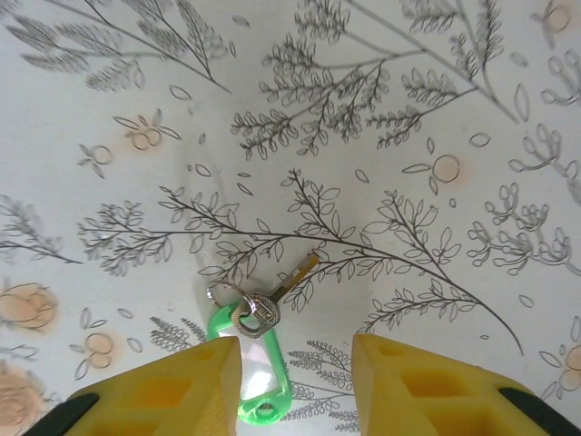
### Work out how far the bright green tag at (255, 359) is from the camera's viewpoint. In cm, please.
around 12.5cm

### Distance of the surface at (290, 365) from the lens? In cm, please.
around 12.7cm

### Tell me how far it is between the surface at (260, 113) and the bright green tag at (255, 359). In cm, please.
around 8.4cm

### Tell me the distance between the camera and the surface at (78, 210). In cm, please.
around 11.0cm

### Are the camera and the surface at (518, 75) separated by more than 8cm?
yes

